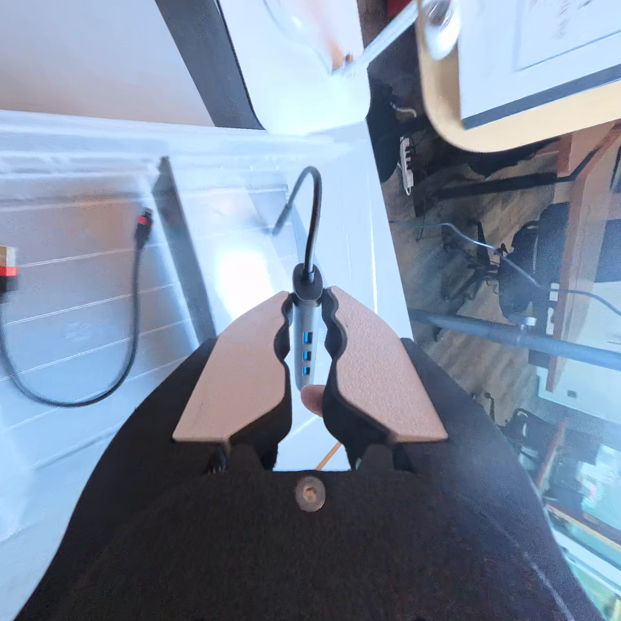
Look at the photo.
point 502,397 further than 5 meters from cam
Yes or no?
No.
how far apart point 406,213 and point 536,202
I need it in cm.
Around 256.2 centimeters.
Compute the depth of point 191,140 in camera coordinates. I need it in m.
Point 191,140 sits about 0.137 meters away.
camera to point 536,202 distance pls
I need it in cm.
Depth: 298.8 centimeters.
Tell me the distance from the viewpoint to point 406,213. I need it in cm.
Looks like 155.8 centimeters.
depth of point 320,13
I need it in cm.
It's 25.6 centimeters away.
